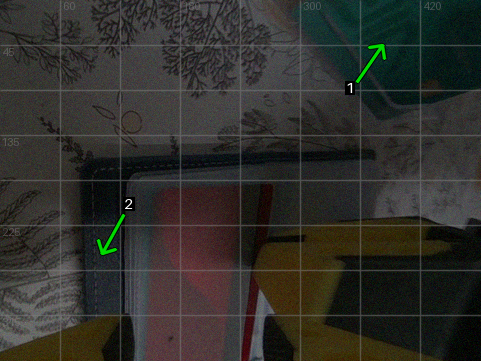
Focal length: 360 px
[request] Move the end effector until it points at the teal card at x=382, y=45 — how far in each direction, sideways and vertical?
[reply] Right by 7.5 centimetres, then up by 6.6 centimetres
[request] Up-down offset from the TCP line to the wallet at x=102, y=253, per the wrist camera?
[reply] Up by 0.5 centimetres
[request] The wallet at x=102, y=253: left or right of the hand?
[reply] Left
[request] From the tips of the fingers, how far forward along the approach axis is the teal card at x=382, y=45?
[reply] 8.7 centimetres
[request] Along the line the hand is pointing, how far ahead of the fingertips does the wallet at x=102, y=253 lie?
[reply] 2.8 centimetres
